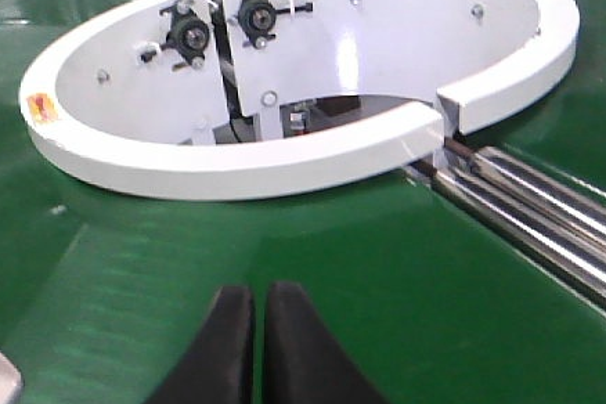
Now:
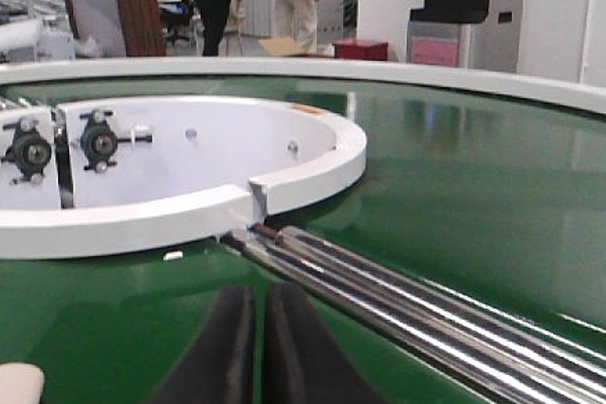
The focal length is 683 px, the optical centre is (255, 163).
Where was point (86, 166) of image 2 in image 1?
[245, 42]
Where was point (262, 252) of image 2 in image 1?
[454, 183]
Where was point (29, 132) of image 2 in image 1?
[186, 14]
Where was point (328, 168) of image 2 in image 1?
[534, 69]
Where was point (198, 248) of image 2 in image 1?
[384, 179]
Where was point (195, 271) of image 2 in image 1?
[385, 218]
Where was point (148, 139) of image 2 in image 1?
[308, 7]
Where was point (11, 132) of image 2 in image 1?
[168, 16]
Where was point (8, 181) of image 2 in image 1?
[171, 67]
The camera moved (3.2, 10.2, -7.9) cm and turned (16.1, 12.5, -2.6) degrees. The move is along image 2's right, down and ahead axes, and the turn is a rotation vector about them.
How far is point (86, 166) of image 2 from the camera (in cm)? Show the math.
In image 1: (245, 42)
Lens distortion: small
With the camera's turn undone = (245, 42) rotated by (-16.1, -12.5, 2.6) degrees = (94, 232)
Parallax in y = 232 - 166 = 66 px
Pixels from centre = 232 - 163 = 69 px
Depth = (focal length * move down - pixels from centre * move ahead) / parallax = (683 * 10.2 - 69 * (-7.9)) / 66 = (6966.6 - (-545.1)) / 66 = 7511.7 / 66 = 113.8 cm
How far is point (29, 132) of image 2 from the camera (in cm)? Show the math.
In image 1: (186, 14)
Lens distortion: small
With the camera's turn undone = (186, 14) rotated by (-16.1, -12.5, 2.6) degrees = (35, 200)
Parallax in y = 200 - 132 = 68 px
Pixels from centre = 200 - 163 = 37 px
Depth = (focal length * move down - pixels from centre * move ahead) / parallax = (683 * 10.2 - 37 * (-7.9)) / 68 = (6966.6 - (-292.3)) / 68 = 7258.9 / 68 = 106.7 cm
